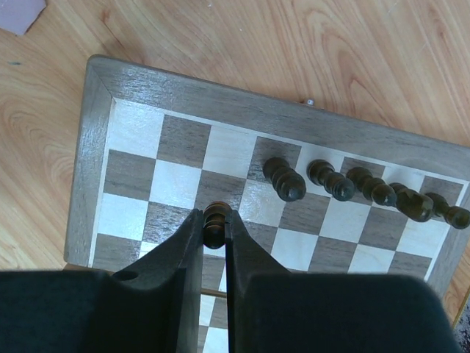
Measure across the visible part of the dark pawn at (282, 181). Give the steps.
True size ≈ 1.5 cm
Opposite edges: (275, 189), (294, 170)
Size in pixels = √((294 − 275)² + (189 − 170)²) = 27 px
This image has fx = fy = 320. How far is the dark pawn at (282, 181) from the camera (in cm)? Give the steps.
Distance from the camera = focal length × true size ÷ size in pixels = 320 × 1.5 ÷ 27 = 17.8 cm
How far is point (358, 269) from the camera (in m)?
0.236
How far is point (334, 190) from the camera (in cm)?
17.3
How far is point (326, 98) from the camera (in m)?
0.228
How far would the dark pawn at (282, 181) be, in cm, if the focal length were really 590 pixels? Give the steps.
Distance from the camera = focal length × true size ÷ size in pixels = 590 × 1.5 ÷ 27 = 32.8 cm
